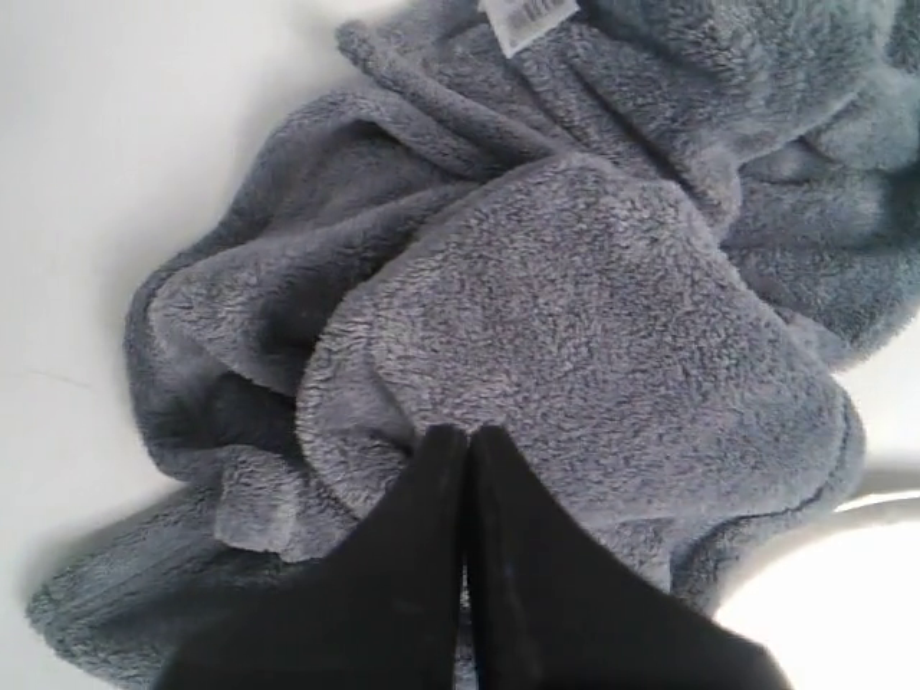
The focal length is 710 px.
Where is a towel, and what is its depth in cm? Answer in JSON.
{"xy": [575, 318], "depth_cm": 20.6}
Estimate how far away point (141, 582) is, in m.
0.272
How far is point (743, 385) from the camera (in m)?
0.208
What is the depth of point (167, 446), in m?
0.267
